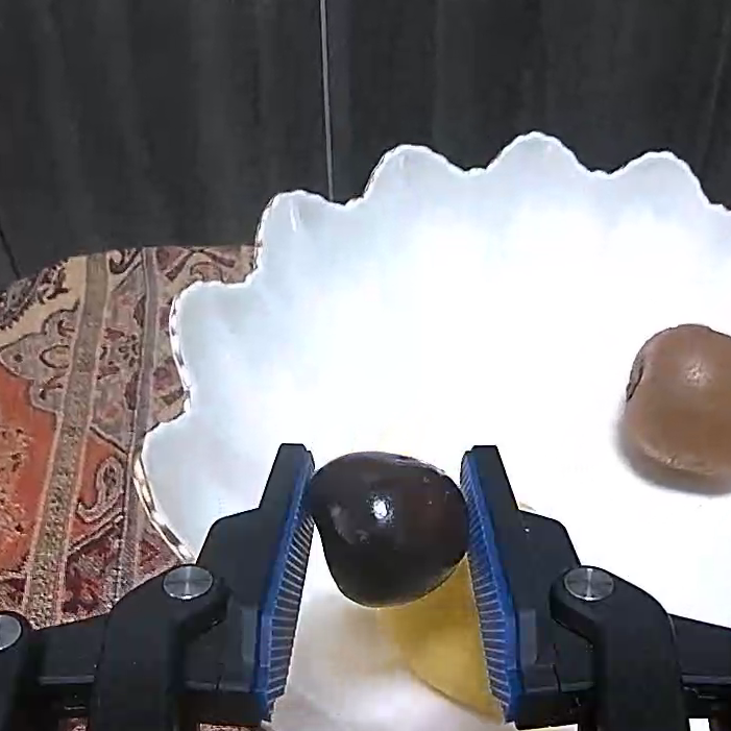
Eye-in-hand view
the depth move for the white scalloped bowl located at (x=437, y=314) to reach the dark plum located at (x=391, y=516), relative to the camera, is closer
Vertical direction of the white scalloped bowl located at (x=437, y=314) from the dark plum located at (x=391, y=516) in the frame: up
